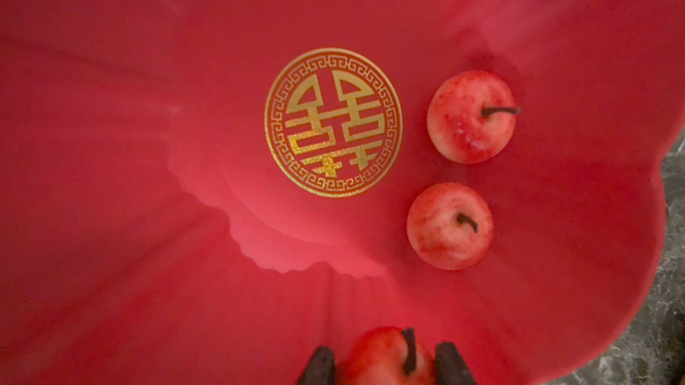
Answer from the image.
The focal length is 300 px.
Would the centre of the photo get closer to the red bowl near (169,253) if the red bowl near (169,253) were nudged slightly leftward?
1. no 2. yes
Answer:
1. no
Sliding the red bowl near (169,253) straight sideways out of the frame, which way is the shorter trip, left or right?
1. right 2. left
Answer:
2. left
